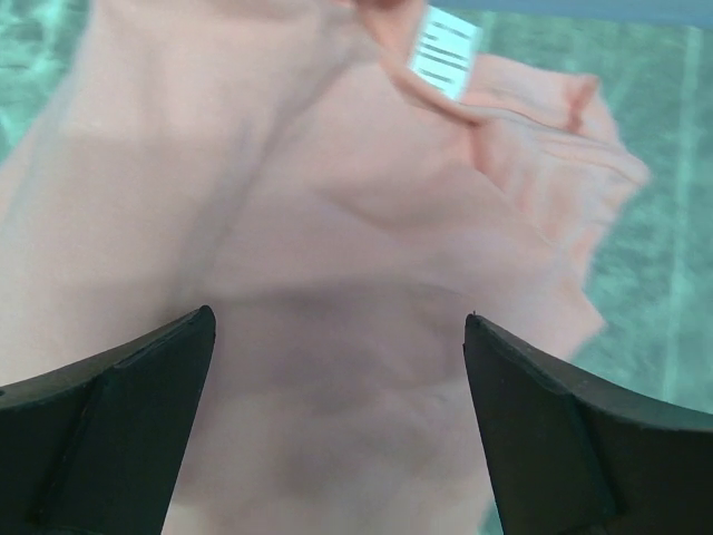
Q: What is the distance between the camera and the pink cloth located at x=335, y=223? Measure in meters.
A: It's 0.178 meters away.
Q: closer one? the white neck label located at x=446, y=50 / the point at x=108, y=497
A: the point at x=108, y=497
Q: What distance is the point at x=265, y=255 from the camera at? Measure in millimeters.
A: Estimated at 168 millimeters.
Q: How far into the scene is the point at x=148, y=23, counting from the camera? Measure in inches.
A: Estimated at 6.1 inches.
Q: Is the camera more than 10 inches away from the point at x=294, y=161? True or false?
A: False
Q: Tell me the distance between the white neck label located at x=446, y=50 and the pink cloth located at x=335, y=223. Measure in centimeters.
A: My estimate is 9.4 centimeters.
